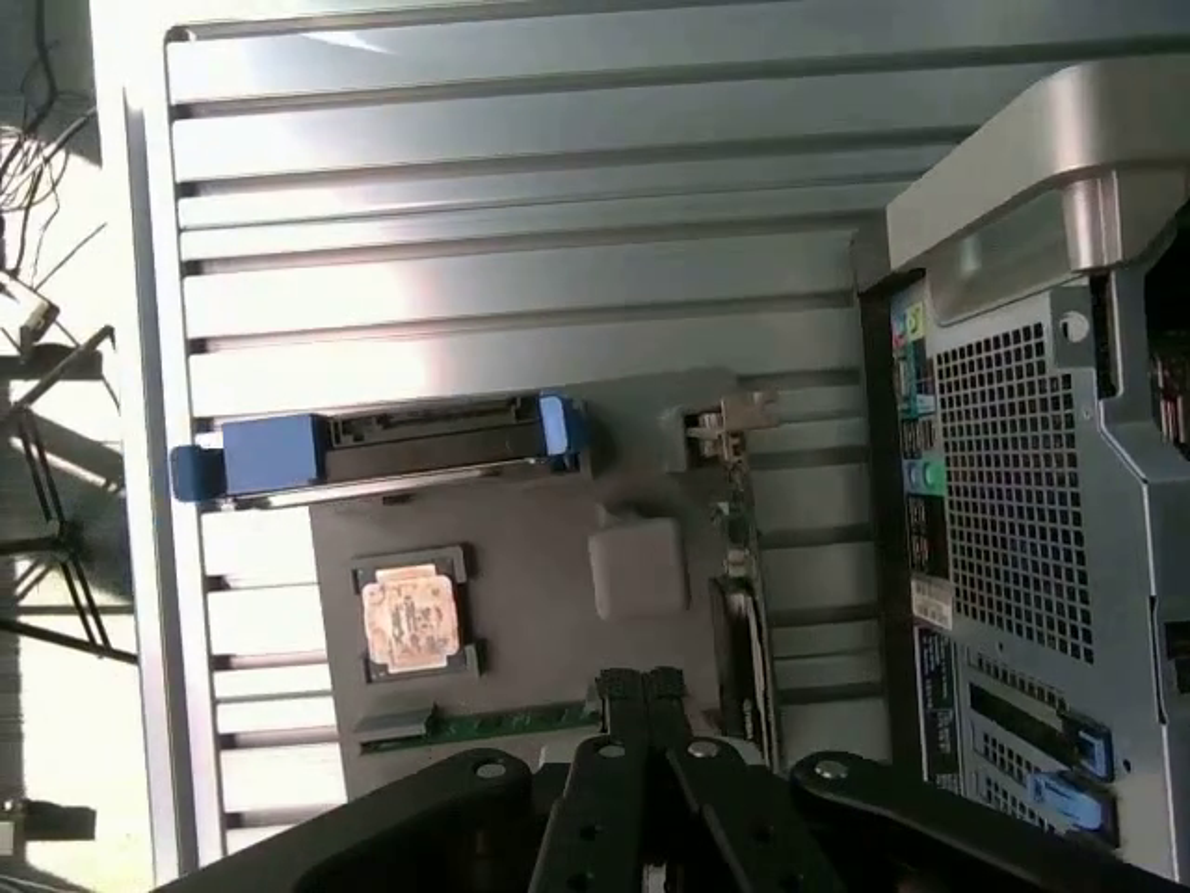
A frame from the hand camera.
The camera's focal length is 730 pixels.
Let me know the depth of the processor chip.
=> 345 mm
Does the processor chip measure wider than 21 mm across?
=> yes
